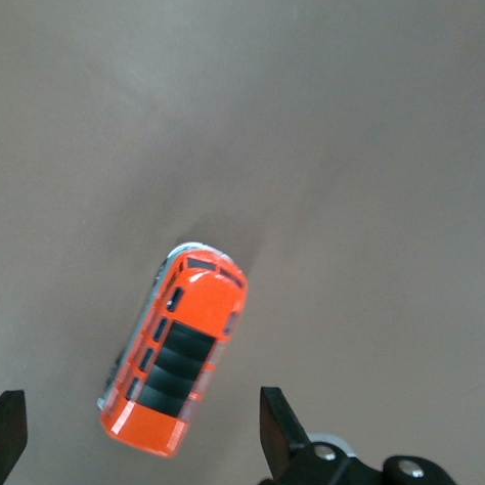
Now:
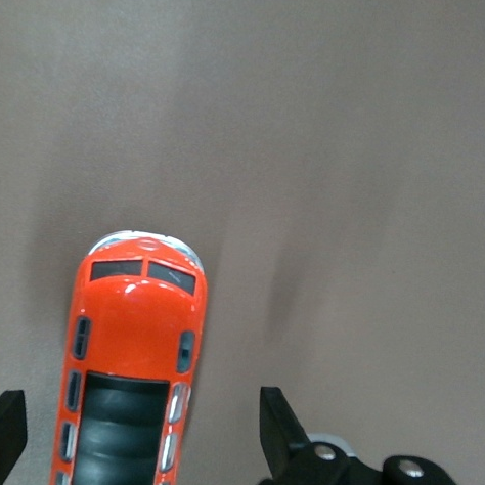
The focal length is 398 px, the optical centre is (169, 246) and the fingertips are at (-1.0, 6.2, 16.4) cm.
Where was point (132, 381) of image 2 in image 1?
[197, 332]
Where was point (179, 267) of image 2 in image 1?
[235, 274]
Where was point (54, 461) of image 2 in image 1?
[133, 369]
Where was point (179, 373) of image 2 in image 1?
[224, 336]
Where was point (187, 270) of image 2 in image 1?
[239, 277]
